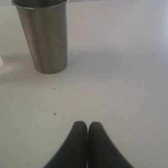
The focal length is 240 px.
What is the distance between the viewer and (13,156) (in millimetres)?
295

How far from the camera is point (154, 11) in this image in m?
0.634

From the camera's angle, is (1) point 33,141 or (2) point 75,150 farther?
(1) point 33,141

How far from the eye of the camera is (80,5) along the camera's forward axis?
70.4 cm

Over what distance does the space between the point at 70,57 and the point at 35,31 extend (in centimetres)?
11.9

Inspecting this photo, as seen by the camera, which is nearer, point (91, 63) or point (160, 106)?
point (160, 106)

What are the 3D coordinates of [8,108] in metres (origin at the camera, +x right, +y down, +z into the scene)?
(-0.112, 0.036, 0.365)

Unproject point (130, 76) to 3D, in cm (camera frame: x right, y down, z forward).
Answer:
(7.7, -1.3, 41.2)

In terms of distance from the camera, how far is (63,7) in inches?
14.39

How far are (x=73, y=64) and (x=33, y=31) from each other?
0.355ft

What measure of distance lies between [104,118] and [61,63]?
0.459 feet

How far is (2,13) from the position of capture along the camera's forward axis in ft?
2.243

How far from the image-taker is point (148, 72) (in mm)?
418

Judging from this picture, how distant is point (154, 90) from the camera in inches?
14.92

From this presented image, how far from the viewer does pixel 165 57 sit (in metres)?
0.453

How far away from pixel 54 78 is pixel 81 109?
9.5 centimetres

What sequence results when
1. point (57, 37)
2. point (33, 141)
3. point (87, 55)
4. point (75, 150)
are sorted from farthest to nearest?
point (87, 55) → point (57, 37) → point (33, 141) → point (75, 150)
